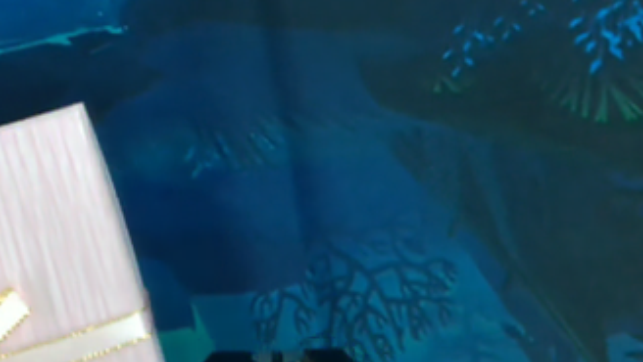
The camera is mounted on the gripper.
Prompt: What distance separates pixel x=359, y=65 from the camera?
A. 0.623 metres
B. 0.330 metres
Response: B

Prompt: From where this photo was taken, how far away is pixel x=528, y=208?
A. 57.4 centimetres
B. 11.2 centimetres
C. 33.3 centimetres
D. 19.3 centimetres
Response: C

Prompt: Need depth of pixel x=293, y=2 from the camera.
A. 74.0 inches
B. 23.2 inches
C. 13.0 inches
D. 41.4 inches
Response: C

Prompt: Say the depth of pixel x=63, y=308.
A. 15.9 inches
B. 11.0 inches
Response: B

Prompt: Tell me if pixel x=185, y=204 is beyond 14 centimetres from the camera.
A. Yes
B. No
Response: A

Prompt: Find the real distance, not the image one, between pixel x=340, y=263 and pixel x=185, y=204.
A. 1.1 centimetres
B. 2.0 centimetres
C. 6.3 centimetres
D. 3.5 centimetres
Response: C

